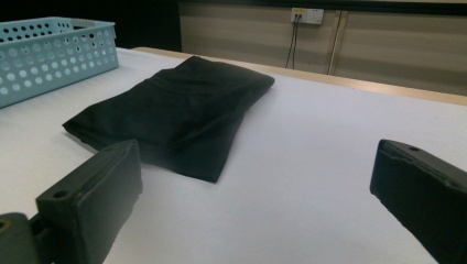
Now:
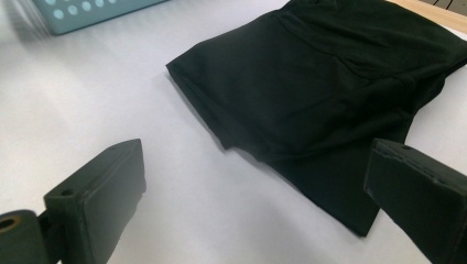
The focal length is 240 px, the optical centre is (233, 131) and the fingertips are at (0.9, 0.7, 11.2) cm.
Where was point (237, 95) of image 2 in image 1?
[121, 127]
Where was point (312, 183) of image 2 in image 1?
[179, 163]
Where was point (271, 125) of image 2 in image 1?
[145, 136]
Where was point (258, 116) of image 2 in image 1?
[136, 134]
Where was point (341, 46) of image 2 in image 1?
[193, 89]
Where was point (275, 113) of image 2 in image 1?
[148, 130]
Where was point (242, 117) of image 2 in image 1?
[126, 138]
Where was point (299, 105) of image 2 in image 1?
[164, 122]
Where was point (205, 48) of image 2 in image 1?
[95, 107]
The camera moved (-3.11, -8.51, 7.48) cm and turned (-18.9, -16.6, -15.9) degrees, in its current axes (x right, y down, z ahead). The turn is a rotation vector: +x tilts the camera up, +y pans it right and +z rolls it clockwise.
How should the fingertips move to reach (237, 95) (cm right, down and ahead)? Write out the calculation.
Same point in image 1: (121, 127)
Lens distortion: small
Corrected for the turn = (121, 127) rotated by (18.9, 16.6, 15.9) degrees = (208, 27)
Disparity in y = 27 - 95 = -68 px
Pixels from centre = 27 - 131 = -104 px
Depth = (focal length · move down - pixels from centre · move ahead) / disparity = (240 · (-8.51) - (-104) · 7.48) / (-68) = (-2042.4 - (-777.92)) / (-68) = -1264.48 / (-68) = 18.6 cm
Right of the camera = (x - centre x) · depth / focal length = (237 - 233) · 18.6 / 240 = 0.3 cm
Down from the camera = (y - centre y) · depth / focal length = (95 - 131) · 18.6 / 240 = -2.8 cm
From the fingertips = (right, down, depth) - fingertips = (0.3, -2.8, 18.6) - (0.9, 0.7, 11.2) = (-0.6, -3.5, 7.4) cm
Between the fingers? no
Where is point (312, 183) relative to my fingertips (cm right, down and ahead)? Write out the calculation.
Same point in image 1: (179, 163)
Lens distortion: small
Corrected for the turn = (179, 163) rotated by (18.9, 16.6, 15.9) degrees = (253, 77)
Disparity in y = 77 - 183 = -106 px
Pixels from centre = 77 - 131 = -54 px
Depth = (focal length · move down - pixels from centre · move ahead) / disparity = (240 · (-8.51) - (-54) · 7.48) / (-106) = (-2042.4 - (-403.92)) / (-106) = -1638.48 / (-106) = 15.5 cm
Right of the camera = (x - centre x) · depth / focal length = (312 - 233) · 15.5 / 240 = 5.1 cm
Down from the camera = (y - centre y) · depth / focal length = (183 - 131) · 15.5 / 240 = 3.4 cm
From the fingertips = (right, down, depth) - fingertips = (5.1, 3.4, 15.5) - (0.9, 0.7, 11.2) = (4.2, 2.7, 4.3) cm
Between the fingers? no
